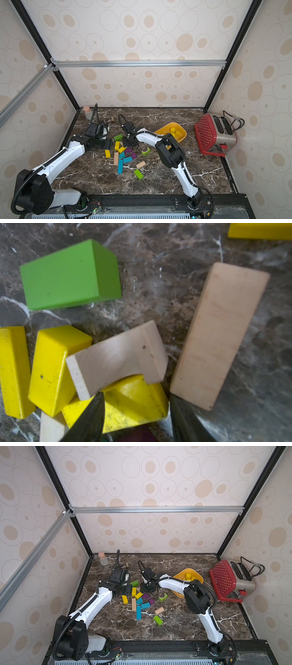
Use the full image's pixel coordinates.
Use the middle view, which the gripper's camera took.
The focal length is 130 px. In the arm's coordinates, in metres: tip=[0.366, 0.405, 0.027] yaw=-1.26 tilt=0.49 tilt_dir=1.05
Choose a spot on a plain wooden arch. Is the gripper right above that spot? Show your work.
Plain wooden arch: pixel (116, 356)
Spot straight below the gripper: (137, 398)
Error right in the image ≈ -0.015 m
Error up in the image ≈ 0.027 m
Image right, in the arm's axes = (cos(yaw), sin(yaw)) = (cos(-1.26), sin(-1.26)) = (0.306, -0.952)
Image up, in the arm's axes = (-sin(yaw), cos(yaw)) = (0.952, 0.306)
Move = error right × image right + error up × image up = -0.015 × (0.306, -0.952) + 0.027 × (0.952, 0.306) = (0.021, 0.023) m
Target = tip + move = (0.366, 0.405) + (0.021, 0.023) = (0.387, 0.428) m
Length of the move = √(0.021² + 0.023²) = 0.031 m
Lined up (within 0.02 m)? 0.031 ≥ 0.02, so no
